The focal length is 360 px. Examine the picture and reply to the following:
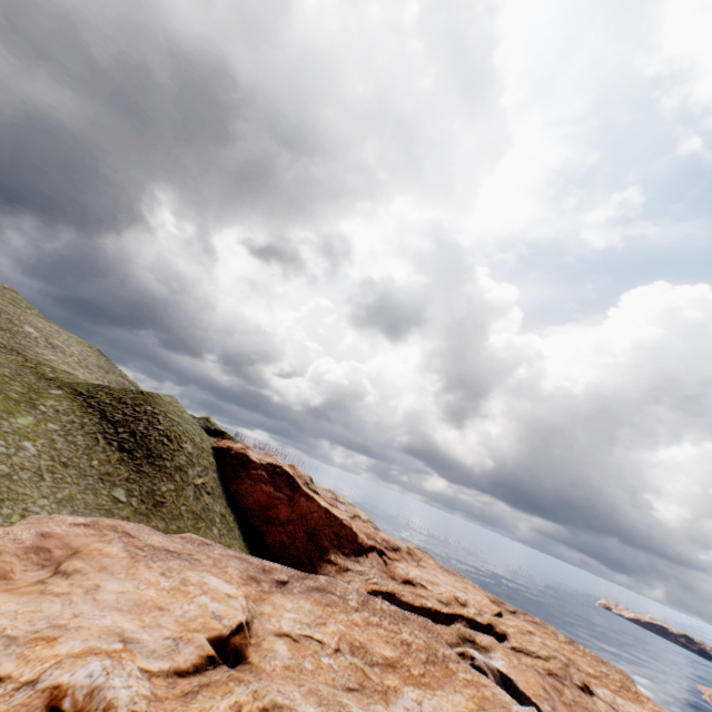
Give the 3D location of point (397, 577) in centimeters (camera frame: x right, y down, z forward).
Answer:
(562, 2992, 4800)

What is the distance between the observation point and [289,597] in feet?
91.7

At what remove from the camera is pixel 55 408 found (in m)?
34.5

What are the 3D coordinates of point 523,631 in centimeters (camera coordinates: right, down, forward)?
(1991, 3275, 4234)

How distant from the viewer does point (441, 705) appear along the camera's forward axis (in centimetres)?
2258

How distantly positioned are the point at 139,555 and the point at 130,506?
8.59m

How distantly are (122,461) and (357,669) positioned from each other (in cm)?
2645

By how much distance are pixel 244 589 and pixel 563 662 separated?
36.5m

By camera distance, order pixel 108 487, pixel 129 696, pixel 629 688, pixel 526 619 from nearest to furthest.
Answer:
1. pixel 129 696
2. pixel 108 487
3. pixel 629 688
4. pixel 526 619

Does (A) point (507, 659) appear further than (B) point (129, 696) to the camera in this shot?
Yes

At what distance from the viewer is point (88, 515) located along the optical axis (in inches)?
1025

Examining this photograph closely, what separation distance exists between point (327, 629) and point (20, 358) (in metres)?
46.8

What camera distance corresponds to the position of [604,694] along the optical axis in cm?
4566

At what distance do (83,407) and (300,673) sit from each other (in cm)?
3219

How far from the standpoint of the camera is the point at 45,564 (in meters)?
19.2

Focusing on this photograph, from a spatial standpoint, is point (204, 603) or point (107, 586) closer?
point (107, 586)

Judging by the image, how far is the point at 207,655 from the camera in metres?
17.8

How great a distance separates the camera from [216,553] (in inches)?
1133

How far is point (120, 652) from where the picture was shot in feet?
51.2

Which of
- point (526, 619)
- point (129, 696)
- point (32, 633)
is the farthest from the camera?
point (526, 619)

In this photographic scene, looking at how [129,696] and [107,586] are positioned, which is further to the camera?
[107,586]

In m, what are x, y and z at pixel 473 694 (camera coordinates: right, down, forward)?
(8.15, 23.52, 24.72)

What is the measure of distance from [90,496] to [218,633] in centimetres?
1632
